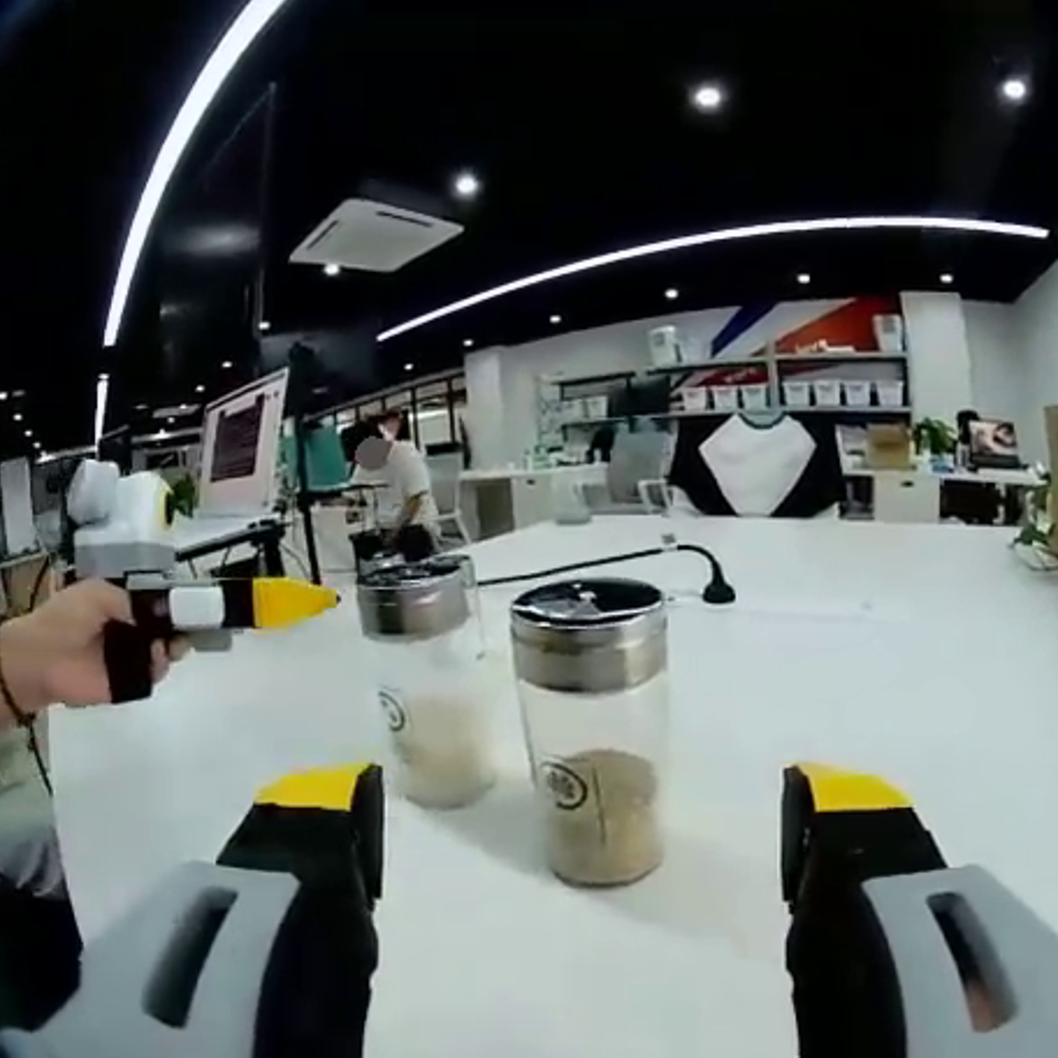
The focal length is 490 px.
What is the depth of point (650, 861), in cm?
17.0
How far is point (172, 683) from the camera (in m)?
0.349
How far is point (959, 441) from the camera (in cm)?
227.5
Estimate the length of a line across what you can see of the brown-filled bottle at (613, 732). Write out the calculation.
Actual span: about 4.9 cm
Endpoints: (525, 734), (667, 731)
Apparent span = sqrt((667 - 525)^2 + (734 - 731)^2) = 142 px
